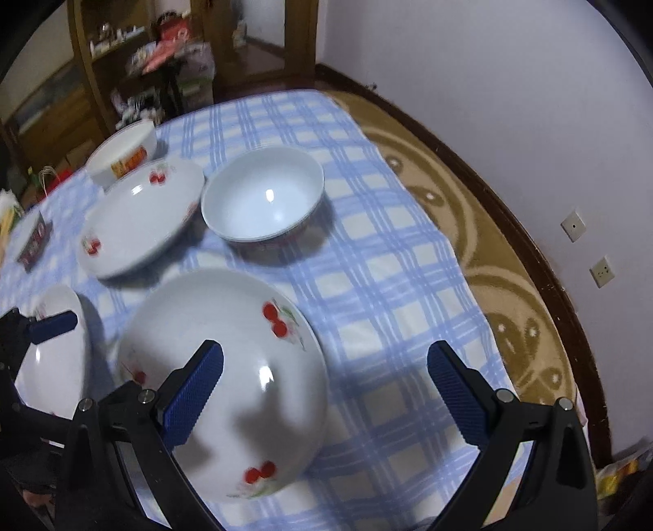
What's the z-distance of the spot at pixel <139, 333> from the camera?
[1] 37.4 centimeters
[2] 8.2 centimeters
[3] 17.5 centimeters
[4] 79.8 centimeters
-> 3
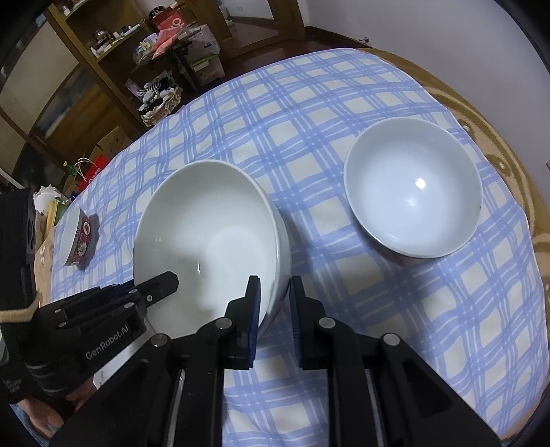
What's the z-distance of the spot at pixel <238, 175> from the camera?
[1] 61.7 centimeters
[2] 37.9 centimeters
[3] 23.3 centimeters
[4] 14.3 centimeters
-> 4
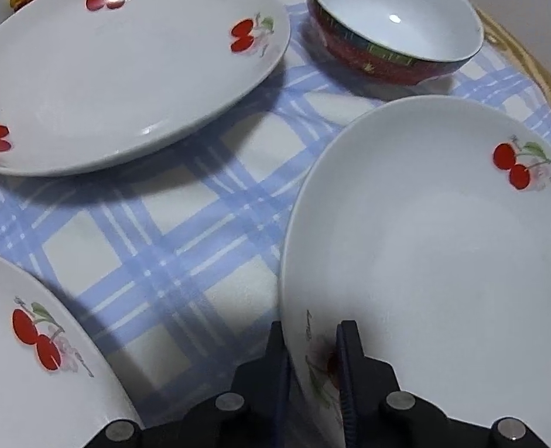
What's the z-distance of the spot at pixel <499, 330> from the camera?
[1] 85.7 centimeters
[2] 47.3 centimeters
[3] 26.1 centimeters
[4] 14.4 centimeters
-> 4
